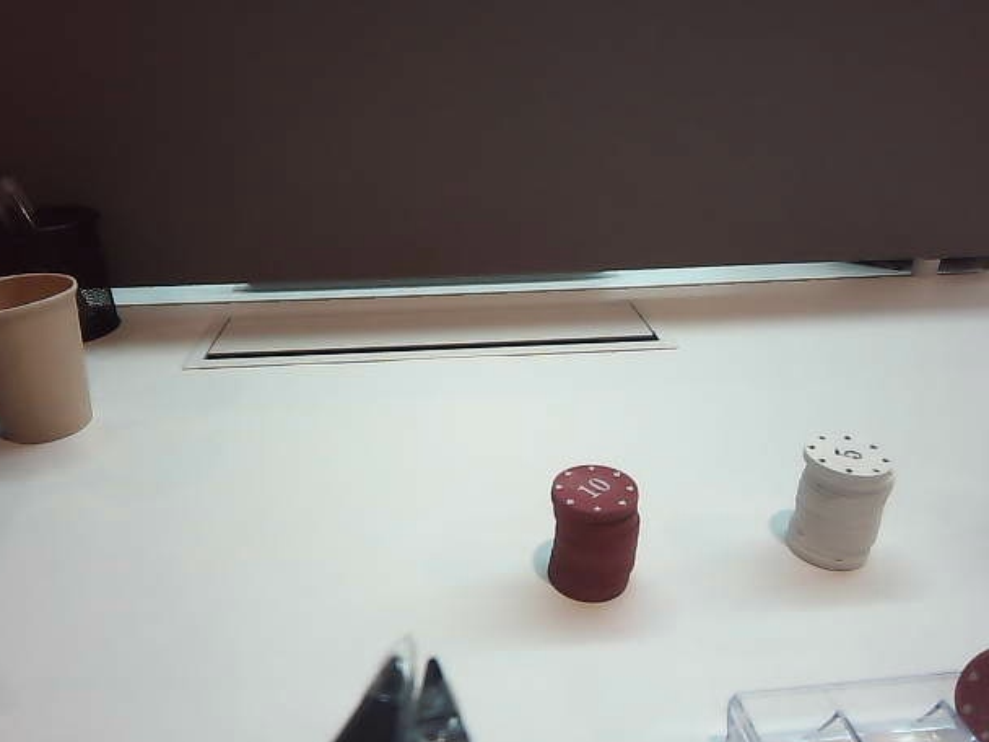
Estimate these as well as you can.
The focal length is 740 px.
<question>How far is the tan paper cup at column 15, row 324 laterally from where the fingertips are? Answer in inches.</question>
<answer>10.7 inches left</answer>
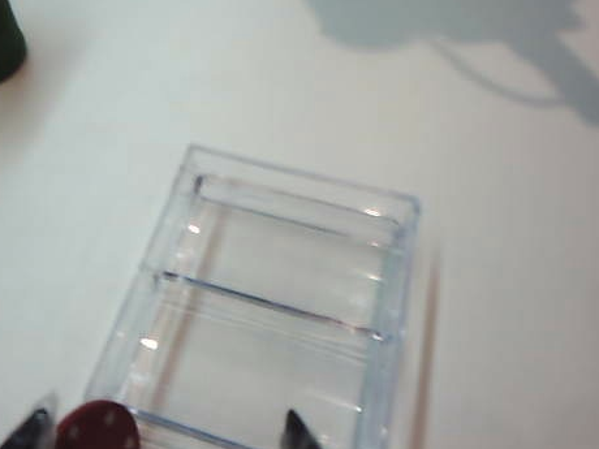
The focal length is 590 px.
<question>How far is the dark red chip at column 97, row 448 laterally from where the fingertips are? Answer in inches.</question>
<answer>0.8 inches left</answer>
